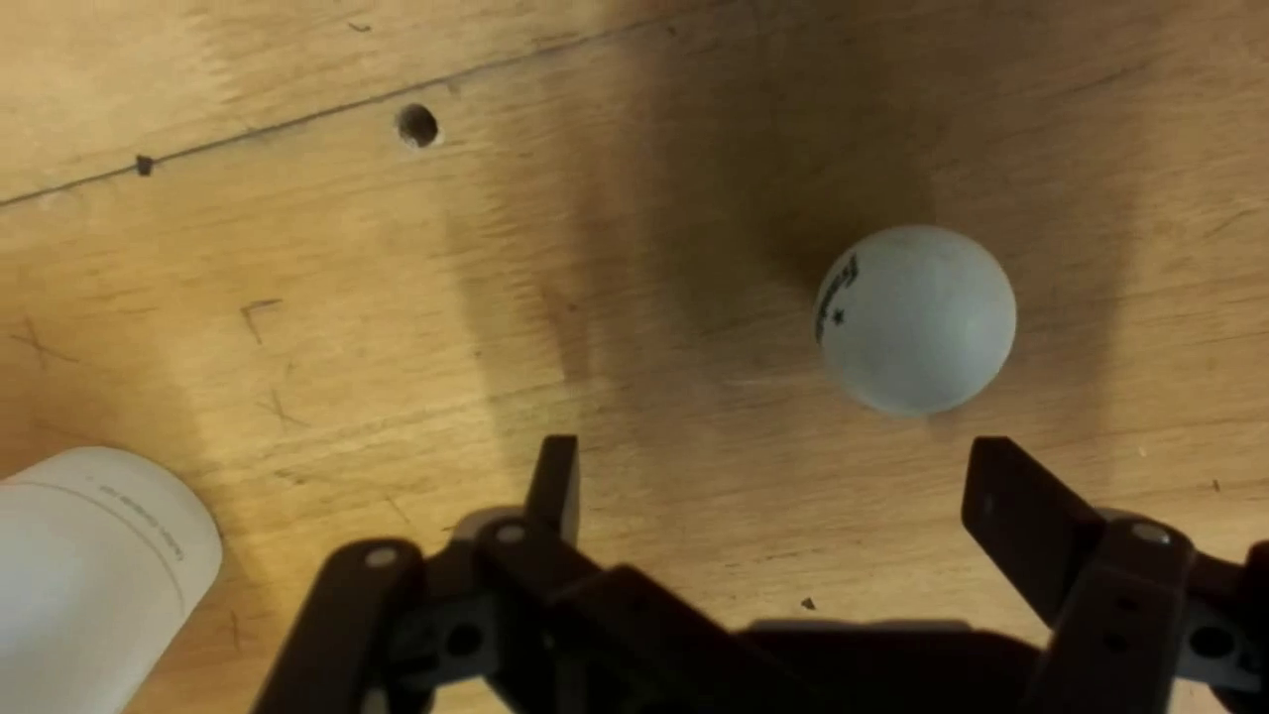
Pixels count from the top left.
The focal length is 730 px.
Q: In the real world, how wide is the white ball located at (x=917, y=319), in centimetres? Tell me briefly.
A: The white ball located at (x=917, y=319) is roughly 3.8 centimetres across.
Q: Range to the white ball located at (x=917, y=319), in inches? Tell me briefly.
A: The white ball located at (x=917, y=319) has a depth from the camera of 5.4 inches.
